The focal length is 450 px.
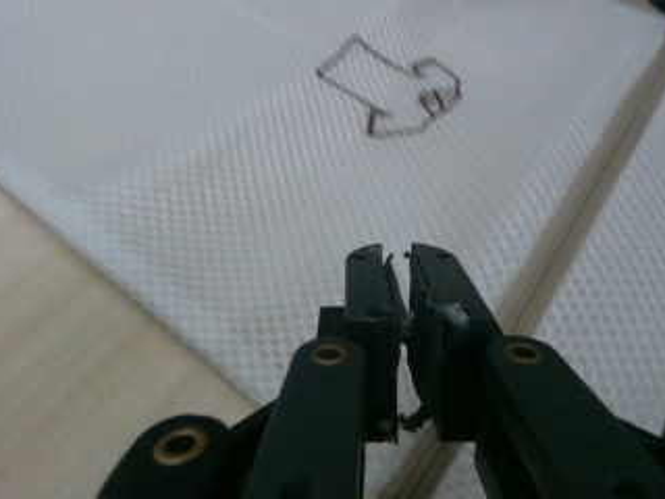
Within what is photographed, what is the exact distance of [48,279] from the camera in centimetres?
15.9

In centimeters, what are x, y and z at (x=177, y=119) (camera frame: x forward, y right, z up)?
(21.0, -7.0, 5.9)

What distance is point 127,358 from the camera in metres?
0.146

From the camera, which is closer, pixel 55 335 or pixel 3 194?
pixel 55 335

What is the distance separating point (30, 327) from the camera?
0.150 m

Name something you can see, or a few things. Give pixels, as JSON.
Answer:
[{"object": "mesh", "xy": [179, 156]}]

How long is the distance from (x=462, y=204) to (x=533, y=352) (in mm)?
131

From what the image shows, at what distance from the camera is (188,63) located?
0.232 meters

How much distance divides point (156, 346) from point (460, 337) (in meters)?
0.110

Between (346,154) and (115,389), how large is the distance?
129 millimetres

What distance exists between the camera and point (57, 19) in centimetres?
24.4

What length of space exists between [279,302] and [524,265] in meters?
0.096

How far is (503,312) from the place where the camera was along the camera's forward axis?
6.40 inches

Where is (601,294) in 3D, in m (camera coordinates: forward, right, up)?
(0.166, 0.103, -0.017)

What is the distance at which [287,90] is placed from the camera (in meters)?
0.225

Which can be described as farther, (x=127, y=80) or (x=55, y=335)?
(x=127, y=80)

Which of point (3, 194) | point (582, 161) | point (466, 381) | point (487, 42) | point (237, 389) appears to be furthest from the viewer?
point (487, 42)

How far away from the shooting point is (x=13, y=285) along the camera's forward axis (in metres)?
0.157
